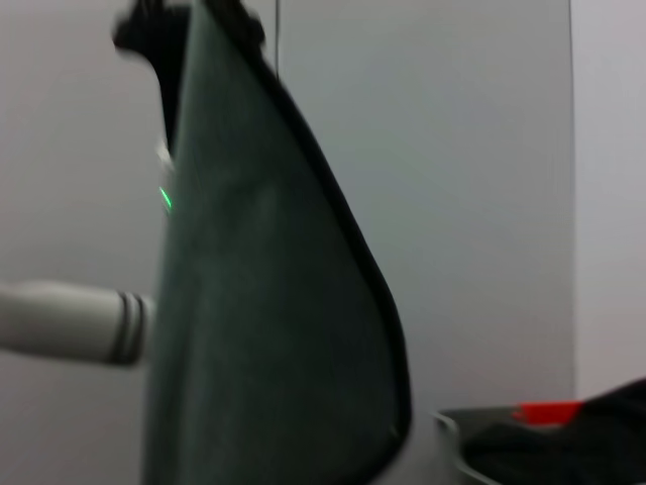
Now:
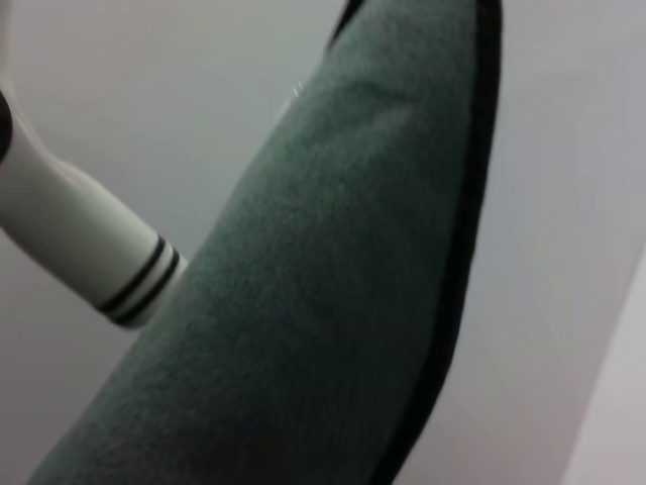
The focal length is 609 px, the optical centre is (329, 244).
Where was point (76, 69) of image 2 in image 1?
[39, 194]
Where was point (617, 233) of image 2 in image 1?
[545, 116]
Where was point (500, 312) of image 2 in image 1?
[469, 229]
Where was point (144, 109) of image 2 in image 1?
[107, 200]
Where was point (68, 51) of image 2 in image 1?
[26, 183]
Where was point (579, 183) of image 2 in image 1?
[494, 88]
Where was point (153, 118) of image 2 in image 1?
[117, 204]
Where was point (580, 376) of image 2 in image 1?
[561, 250]
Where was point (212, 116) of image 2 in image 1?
[162, 180]
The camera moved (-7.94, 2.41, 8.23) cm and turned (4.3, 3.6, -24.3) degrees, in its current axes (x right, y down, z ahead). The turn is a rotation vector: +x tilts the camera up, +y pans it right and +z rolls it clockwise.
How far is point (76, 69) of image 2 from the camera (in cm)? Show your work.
In image 1: (39, 194)
Lens distortion: small
Corrected for the turn = (39, 194) rotated by (-4.3, -3.6, 24.3) degrees = (33, 113)
Shift in y = 113 - 69 = 44 px
Pixels from centre = 113 - 244 = -131 px
Depth = (focal length * move down - pixels from centre * move ahead) / shift = (609 * 2.41 - (-131) * 8.23) / 44 = (1467.69 - (-1078.13)) / 44 = 2545.82 / 44 = 57.9 cm
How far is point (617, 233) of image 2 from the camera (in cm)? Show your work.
In image 1: (545, 116)
Lens distortion: small
Corrected for the turn = (545, 116) rotated by (-4.3, -3.6, 24.3) degrees = (525, 253)
Shift in x = 525 - 617 = -92 px
Pixels from centre = 525 - 329 = 196 px
Depth = (focal length * move right - pixels from centre * move ahead) / shift = (609 * (-7.94) - 196 * 8.23) / (-92) = (-4835.46 - 1613.08) / (-92) = -6448.54 / (-92) = 70.1 cm
